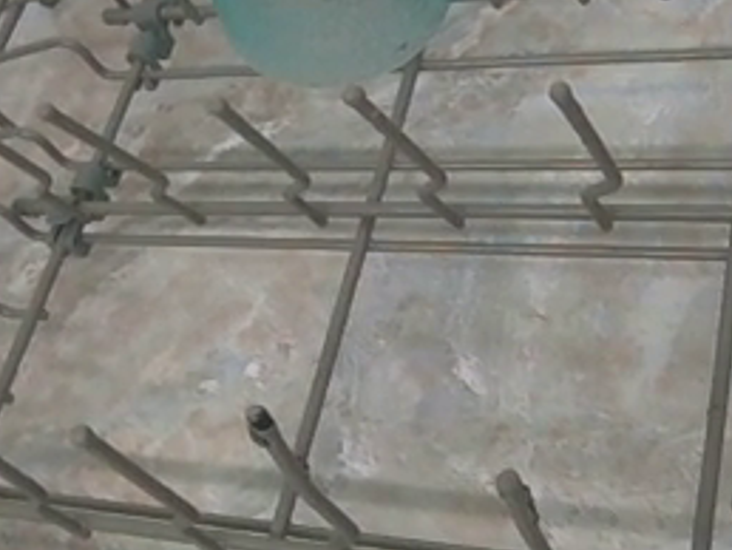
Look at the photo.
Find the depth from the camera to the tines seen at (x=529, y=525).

28.1 cm or so.

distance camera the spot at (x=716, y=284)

31.9 cm or so.

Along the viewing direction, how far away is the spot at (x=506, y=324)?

Maybe 33.8 cm.

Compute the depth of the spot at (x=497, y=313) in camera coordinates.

I'd say 34.1 cm.

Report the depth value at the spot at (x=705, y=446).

The camera is 29.4 cm from the spot at (x=705, y=446).

